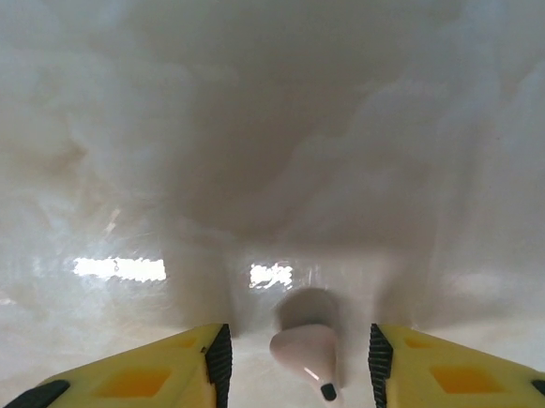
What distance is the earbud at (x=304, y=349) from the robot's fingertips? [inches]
Straight-line range from the fingertips to the earbud at (x=304, y=349): 0.2 inches.
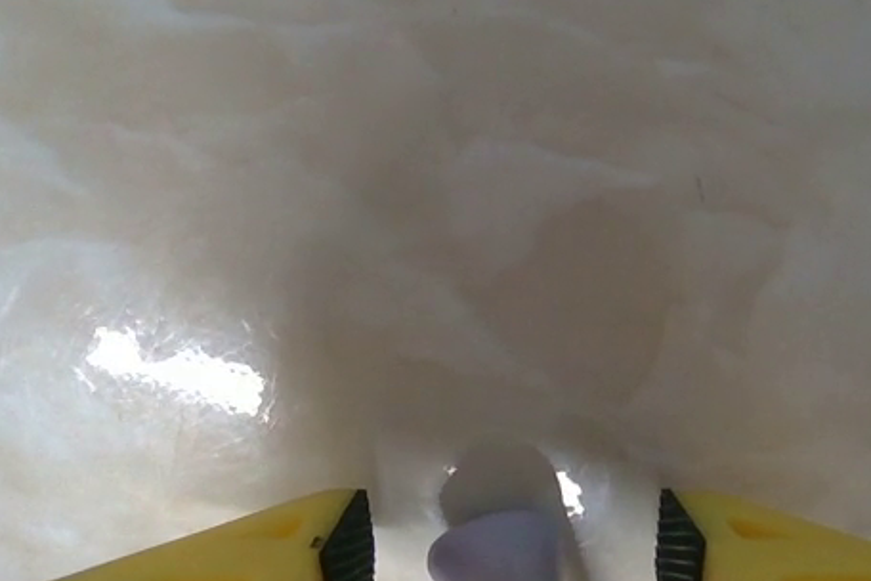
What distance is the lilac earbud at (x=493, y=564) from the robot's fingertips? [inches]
Straight-line range from the fingertips to the lilac earbud at (x=493, y=564): 0.3 inches.
